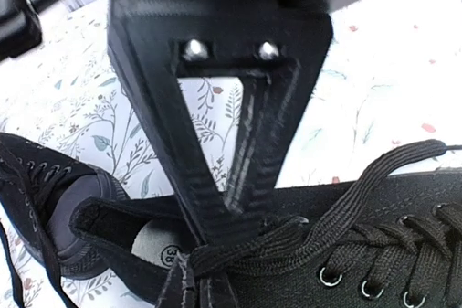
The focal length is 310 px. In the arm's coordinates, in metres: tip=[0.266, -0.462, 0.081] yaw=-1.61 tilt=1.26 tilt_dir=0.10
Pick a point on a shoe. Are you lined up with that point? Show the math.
Shoe: pixel (391, 255)
Spot straight below the gripper: (256, 299)
Gap right in the picture ≈ 0.063 m
Gap up in the picture ≈ -0.006 m, after correcting for the viewing angle (in raw pixels, the point is above the landing spot)
Picture right, in the arm's axes = (cos(yaw), sin(yaw)) = (cos(-1.61), sin(-1.61)) = (-0.039, -0.999)
Picture up, in the arm's axes = (-sin(yaw), cos(yaw)) = (0.999, -0.039)
Move = gap right * picture right + gap up * picture up = 0.063 * (-0.039, -0.999) + (-0.006) * (0.999, -0.039) = (-0.008, -0.063) m
Goal = tip + move = (0.266, -0.462) + (-0.008, -0.063) = (0.258, -0.525) m
Distance to move = sqrt((-0.008)^2 + (-0.063)^2) = 0.064 m
Lined up (within 0.02 m)? 0.064 >= 0.02, so no
